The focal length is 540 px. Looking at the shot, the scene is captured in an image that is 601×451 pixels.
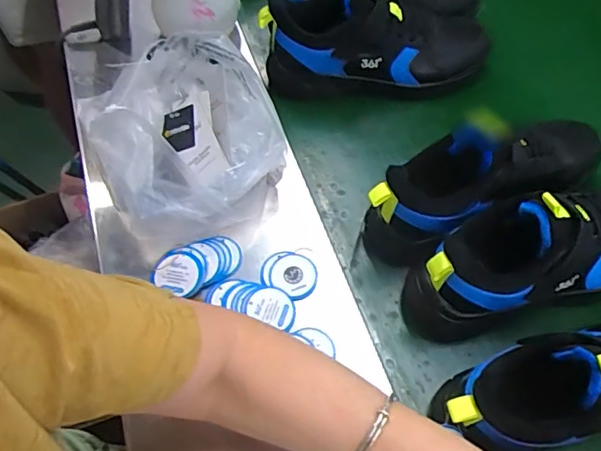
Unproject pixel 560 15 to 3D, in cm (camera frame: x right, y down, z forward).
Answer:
(38.9, -31.4, 80.3)

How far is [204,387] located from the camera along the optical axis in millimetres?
366

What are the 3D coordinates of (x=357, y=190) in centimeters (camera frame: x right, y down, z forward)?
(6.6, -4.0, 62.1)

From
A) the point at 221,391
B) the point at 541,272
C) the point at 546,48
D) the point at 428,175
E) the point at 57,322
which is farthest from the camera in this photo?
the point at 546,48

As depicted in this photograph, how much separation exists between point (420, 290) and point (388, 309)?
0.042m

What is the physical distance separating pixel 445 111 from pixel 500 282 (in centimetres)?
28.8

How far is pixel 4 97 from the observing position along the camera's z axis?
1518mm

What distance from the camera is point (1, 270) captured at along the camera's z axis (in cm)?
24.0

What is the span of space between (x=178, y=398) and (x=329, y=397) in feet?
0.340

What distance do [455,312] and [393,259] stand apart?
0.314ft

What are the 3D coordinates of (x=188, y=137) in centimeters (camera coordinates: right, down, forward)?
(-12.0, -9.4, 57.4)

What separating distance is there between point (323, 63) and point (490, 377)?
15.98 inches

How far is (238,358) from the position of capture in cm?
37.1

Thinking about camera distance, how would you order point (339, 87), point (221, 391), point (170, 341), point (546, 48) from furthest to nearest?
point (546, 48)
point (339, 87)
point (221, 391)
point (170, 341)

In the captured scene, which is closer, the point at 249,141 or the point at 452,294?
the point at 452,294

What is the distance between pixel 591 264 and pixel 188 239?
38.9cm

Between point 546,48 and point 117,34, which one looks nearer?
point 117,34

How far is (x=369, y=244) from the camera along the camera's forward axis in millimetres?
601

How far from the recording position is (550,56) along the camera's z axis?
2.443ft

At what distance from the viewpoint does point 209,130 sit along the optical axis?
562mm

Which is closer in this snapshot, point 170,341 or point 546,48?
point 170,341

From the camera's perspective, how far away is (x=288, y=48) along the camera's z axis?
0.643 m

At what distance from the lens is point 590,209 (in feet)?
1.687
